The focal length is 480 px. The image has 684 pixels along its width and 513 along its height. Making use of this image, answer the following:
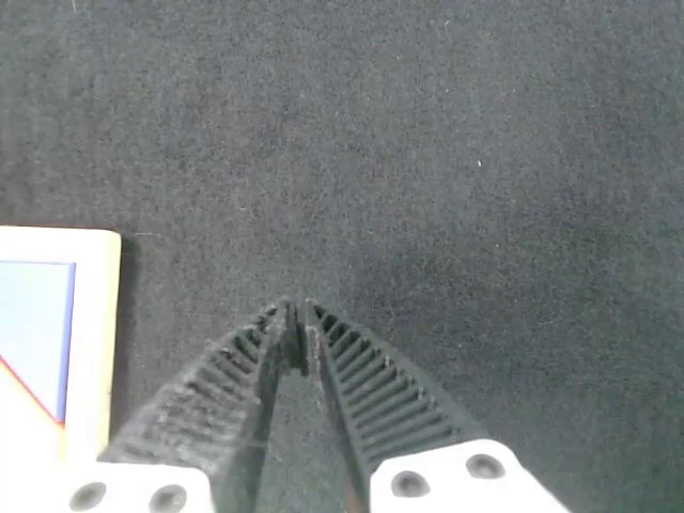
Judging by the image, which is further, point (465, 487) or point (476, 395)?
point (476, 395)

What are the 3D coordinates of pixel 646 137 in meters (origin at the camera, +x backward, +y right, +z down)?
(-0.160, 0.102, -0.037)

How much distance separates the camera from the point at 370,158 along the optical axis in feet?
0.53

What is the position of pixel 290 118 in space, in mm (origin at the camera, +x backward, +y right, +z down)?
(-162, -15, -44)

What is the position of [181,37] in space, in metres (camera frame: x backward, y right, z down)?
(-0.164, -0.052, -0.071)

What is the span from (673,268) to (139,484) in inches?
6.45

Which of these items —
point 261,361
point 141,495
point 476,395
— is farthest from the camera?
point 476,395

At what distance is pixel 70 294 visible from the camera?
0.497ft

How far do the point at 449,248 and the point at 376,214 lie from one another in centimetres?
2.6

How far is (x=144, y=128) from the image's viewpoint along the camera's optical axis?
162mm

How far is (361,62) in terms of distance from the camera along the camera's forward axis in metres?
0.16

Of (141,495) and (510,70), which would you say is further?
(510,70)

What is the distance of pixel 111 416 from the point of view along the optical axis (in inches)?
6.06

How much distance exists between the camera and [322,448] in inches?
6.02

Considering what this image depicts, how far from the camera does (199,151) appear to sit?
16.1cm

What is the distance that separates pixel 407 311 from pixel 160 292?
80mm

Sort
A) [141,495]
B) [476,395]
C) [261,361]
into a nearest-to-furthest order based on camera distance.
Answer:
1. [141,495]
2. [261,361]
3. [476,395]

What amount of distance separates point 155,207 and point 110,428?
71mm

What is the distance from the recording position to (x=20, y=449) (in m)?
0.15

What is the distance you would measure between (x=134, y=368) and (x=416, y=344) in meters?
0.09

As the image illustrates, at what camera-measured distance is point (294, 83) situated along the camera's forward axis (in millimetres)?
162

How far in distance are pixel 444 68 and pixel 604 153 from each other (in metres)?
0.06
